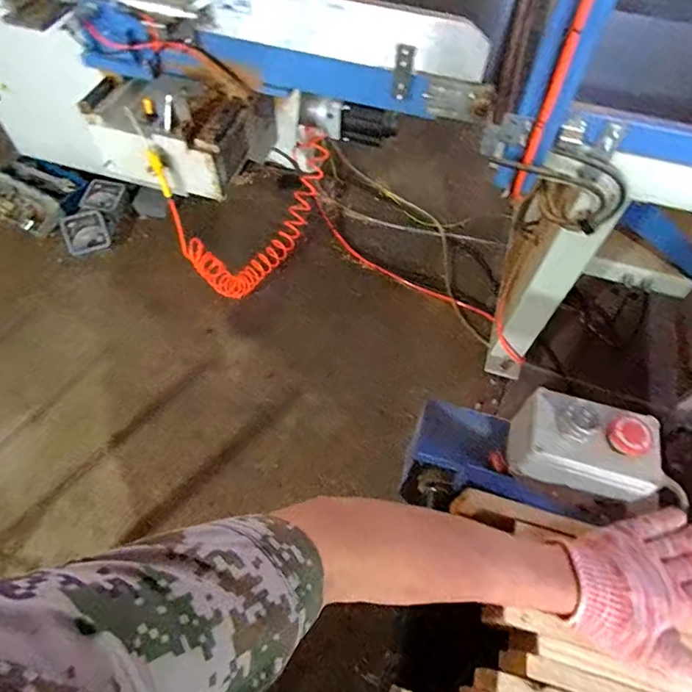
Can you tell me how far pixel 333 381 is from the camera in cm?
163.0

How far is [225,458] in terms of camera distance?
1.556 m

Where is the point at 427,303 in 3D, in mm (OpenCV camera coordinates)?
(305, -157, 1804)

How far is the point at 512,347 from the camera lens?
1.515 m

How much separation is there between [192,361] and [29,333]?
580 mm

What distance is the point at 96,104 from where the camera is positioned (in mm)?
1230

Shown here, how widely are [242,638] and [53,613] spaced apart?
0.314ft

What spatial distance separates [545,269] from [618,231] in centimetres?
48.1

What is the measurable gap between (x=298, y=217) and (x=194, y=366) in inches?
28.96

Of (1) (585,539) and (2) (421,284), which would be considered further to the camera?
(2) (421,284)

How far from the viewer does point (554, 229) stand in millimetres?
1206

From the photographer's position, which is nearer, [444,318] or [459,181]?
[444,318]

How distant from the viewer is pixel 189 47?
1.159 meters

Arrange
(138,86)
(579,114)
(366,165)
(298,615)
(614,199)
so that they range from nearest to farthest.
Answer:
1. (298,615)
2. (579,114)
3. (614,199)
4. (138,86)
5. (366,165)

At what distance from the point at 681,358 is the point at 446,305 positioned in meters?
0.766

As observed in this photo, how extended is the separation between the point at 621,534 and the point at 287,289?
1415 mm

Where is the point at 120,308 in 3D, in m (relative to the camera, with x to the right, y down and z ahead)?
(-0.833, -0.139, 1.784)

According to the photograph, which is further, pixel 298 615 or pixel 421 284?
pixel 421 284

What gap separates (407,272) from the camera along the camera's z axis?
2039 millimetres

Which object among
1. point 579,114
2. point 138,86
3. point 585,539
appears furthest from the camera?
point 138,86

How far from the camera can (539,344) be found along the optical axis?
1779 millimetres

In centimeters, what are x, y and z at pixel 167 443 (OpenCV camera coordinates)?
(-56.7, 30.8, 153.4)

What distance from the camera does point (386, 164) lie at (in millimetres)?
2105
